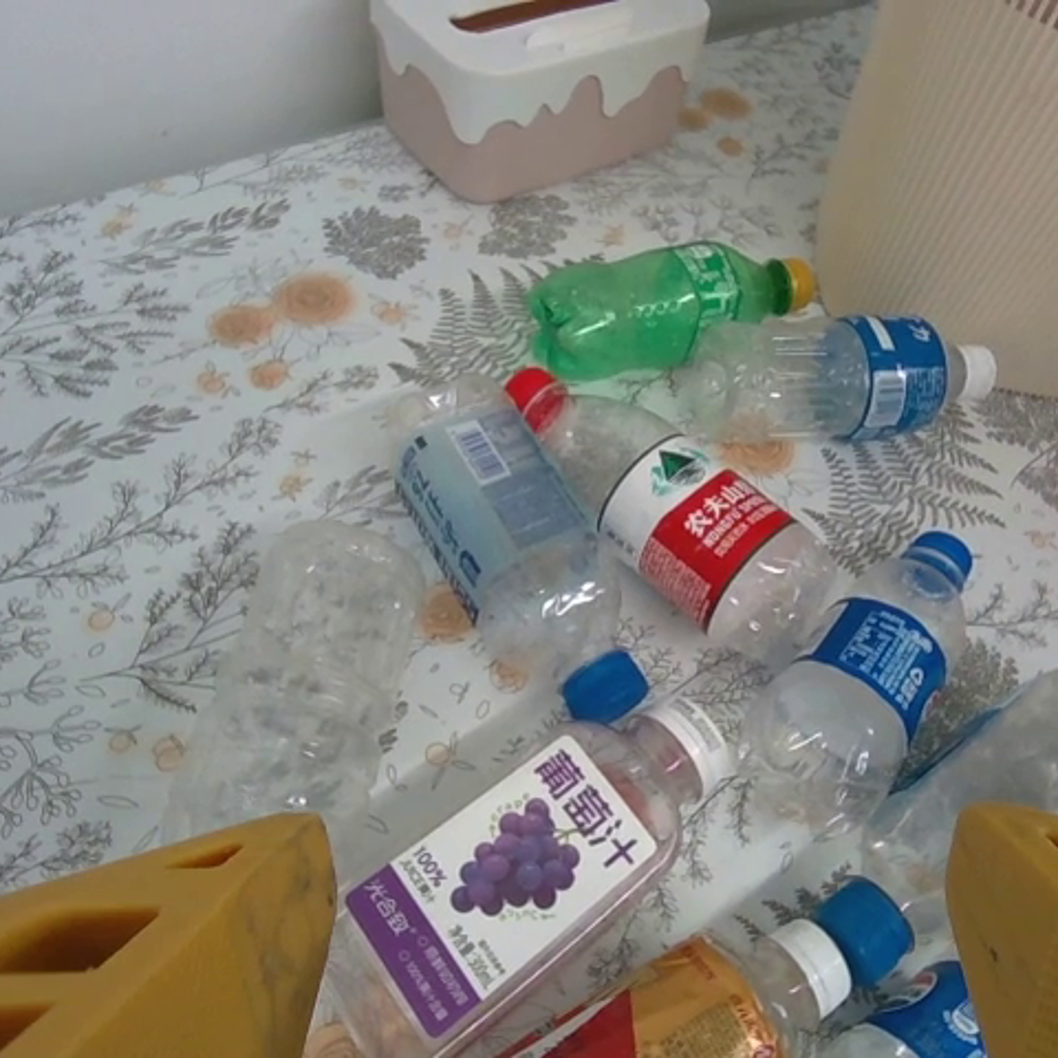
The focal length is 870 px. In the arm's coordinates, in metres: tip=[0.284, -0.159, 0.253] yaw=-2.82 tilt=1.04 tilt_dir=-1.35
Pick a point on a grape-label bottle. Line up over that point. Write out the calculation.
Grape-label bottle: pixel (512, 882)
Where the gripper would land: (521, 1025)
Offset right in the picture ≈ -0.007 m
Offset up in the picture ≈ 0.038 m
Picture right, in the arm's axes = (cos(yaw), sin(yaw)) = (cos(-2.82), sin(-2.82)) = (-0.949, -0.316)
Picture up, in the arm's axes = (-sin(yaw), cos(yaw)) = (0.316, -0.949)
Move = offset right * picture right + offset up * picture up = -0.007 * (-0.949, -0.316) + 0.038 * (0.316, -0.949) = (0.019, -0.034) m
New position = tip + move = (0.284, -0.159) + (0.019, -0.034) = (0.303, -0.193) m
Distance to move = sqrt(0.019^2 + (-0.034)^2) = 0.039 m
Already lined up (within 0.02 m)? 0.039 >= 0.02, so no
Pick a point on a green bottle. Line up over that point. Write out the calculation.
Green bottle: pixel (655, 309)
Where the gripper would land: (521, 1025)
Offset right in the picture ≈ 0.045 m
Offset up in the picture ≈ 0.312 m
Picture right, in the arm's axes = (cos(yaw), sin(yaw)) = (cos(-2.82), sin(-2.82)) = (-0.949, -0.316)
Picture up, in the arm's axes = (-sin(yaw), cos(yaw)) = (0.316, -0.949)
Move = offset right * picture right + offset up * picture up = 0.045 * (-0.949, -0.316) + 0.312 * (0.316, -0.949) = (0.056, -0.310) m
New position = tip + move = (0.284, -0.159) + (0.056, -0.310) = (0.340, -0.469) m
Distance to move = sqrt(0.056^2 + (-0.310)^2) = 0.315 m
Already lined up (within 0.02 m)? 0.315 >= 0.02, so no
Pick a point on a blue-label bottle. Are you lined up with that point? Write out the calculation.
Blue-label bottle: pixel (854, 375)
Where the gripper would land: (521, 1025)
Offset right in the picture ≈ 0.145 m
Offset up in the picture ≈ 0.281 m
Picture right, in the arm's axes = (cos(yaw), sin(yaw)) = (cos(-2.82), sin(-2.82)) = (-0.949, -0.316)
Picture up, in the arm's axes = (-sin(yaw), cos(yaw)) = (0.316, -0.949)
Move = offset right * picture right + offset up * picture up = 0.145 * (-0.949, -0.316) + 0.281 * (0.316, -0.949) = (-0.049, -0.312) m
New position = tip + move = (0.284, -0.159) + (-0.049, -0.312) = (0.235, -0.471) m
Distance to move = sqrt((-0.049)^2 + (-0.312)^2) = 0.316 m
Lined up (within 0.02 m)? 0.316 >= 0.02, so no
